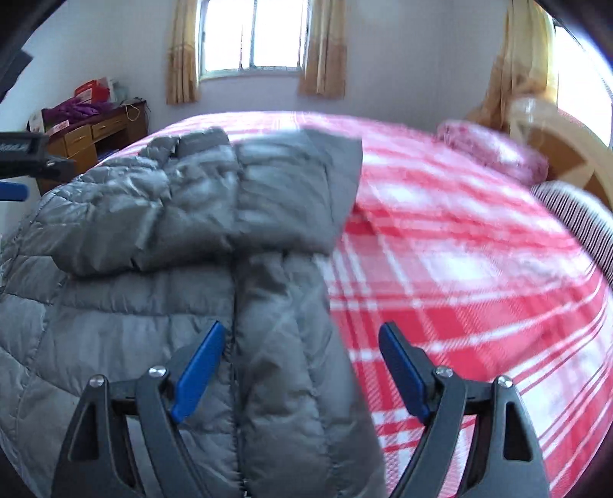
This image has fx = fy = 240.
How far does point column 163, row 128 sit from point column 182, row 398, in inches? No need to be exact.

About 99 in, straight-line.

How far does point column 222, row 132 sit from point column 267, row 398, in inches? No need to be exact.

About 19 in, straight-line.

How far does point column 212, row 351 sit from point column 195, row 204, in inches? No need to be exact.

About 4 in, straight-line.

